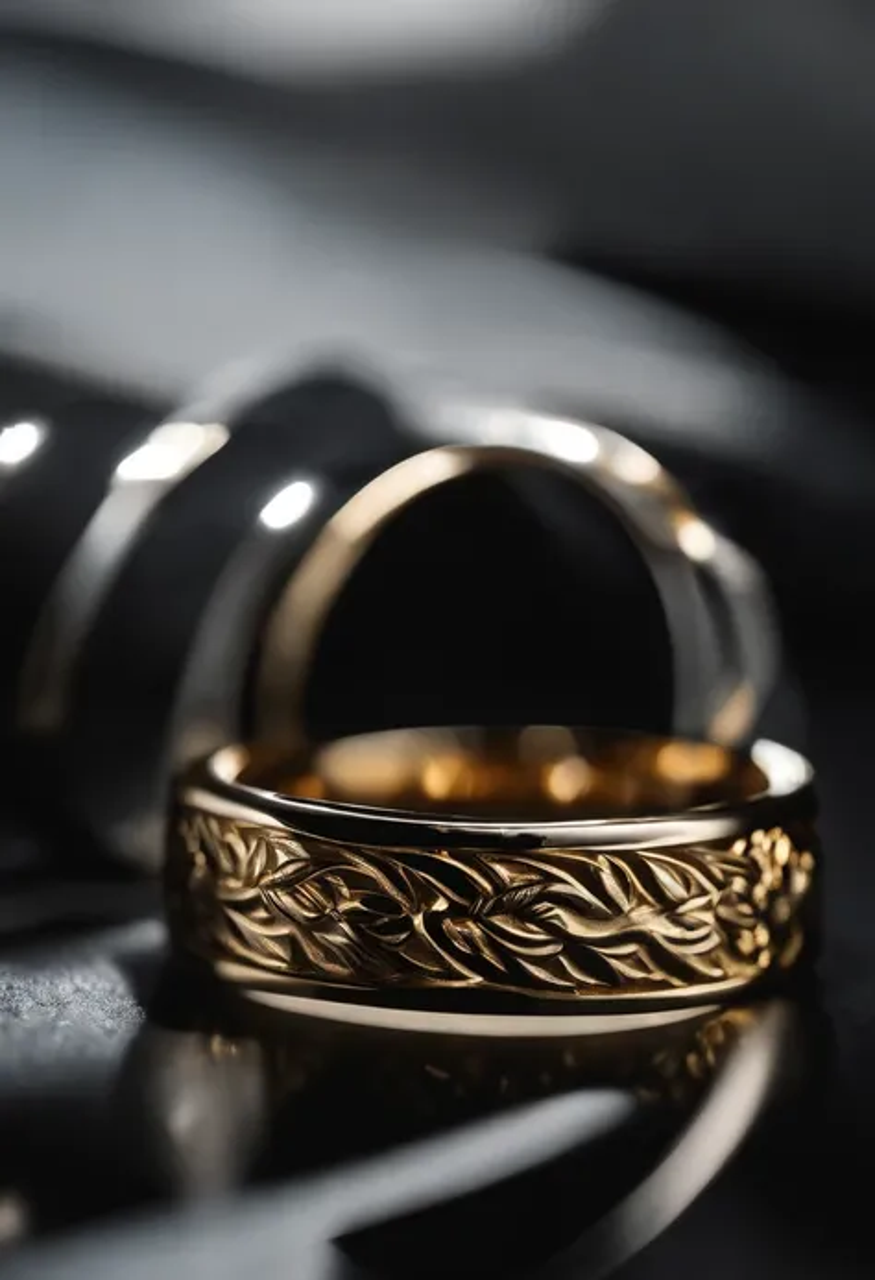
[request] The gold ring located at (493, 870) — how long is it? Roughly is fine.
[reply] I'd put the gold ring located at (493, 870) at 2 centimetres.
[request] Distance of the gold ring located at (493, 870) from the lens? Roughly is fine.
[reply] Its depth is about 9 centimetres.
